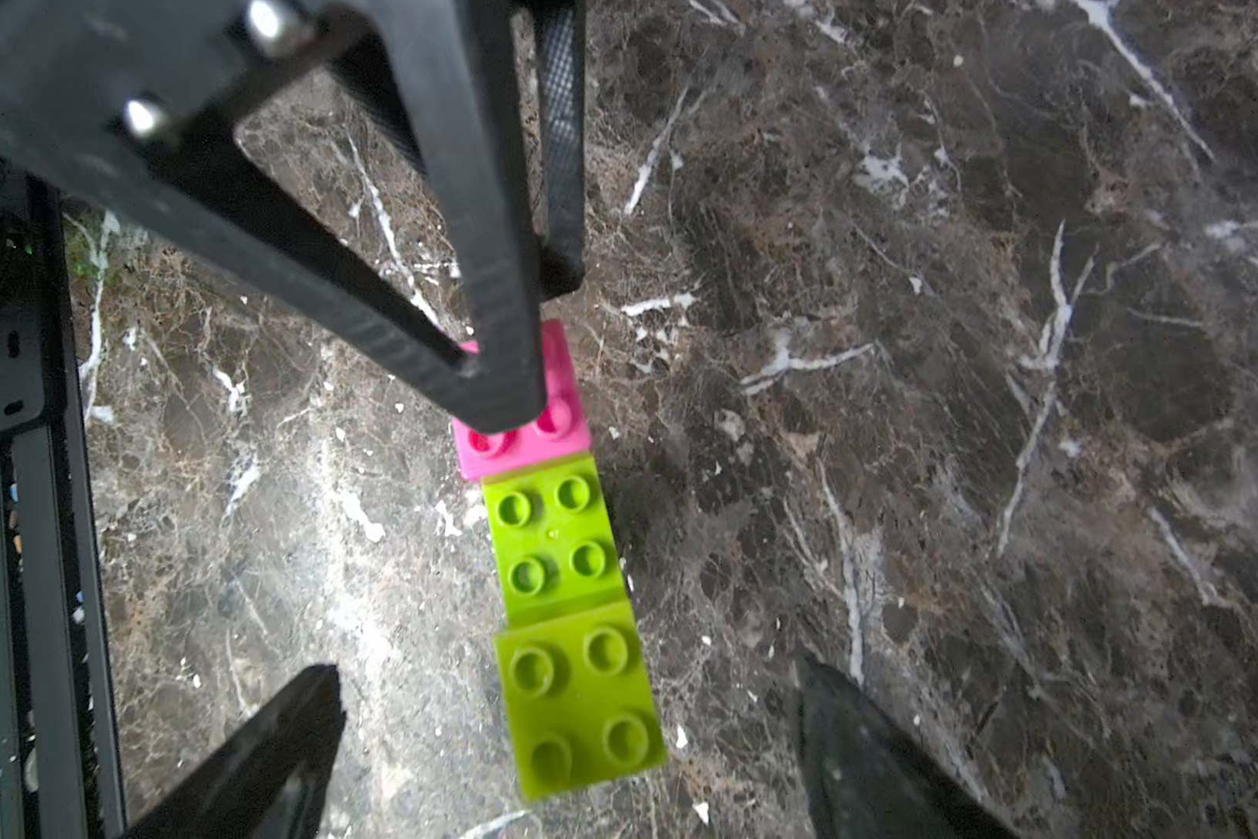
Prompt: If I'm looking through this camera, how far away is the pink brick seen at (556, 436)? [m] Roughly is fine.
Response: About 0.12 metres

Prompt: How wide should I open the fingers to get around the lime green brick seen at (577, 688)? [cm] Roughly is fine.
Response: About 3 centimetres

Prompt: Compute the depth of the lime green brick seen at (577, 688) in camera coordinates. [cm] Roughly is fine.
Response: About 11 centimetres

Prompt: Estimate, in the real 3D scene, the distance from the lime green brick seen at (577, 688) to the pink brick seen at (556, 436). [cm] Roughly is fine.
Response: About 5 centimetres

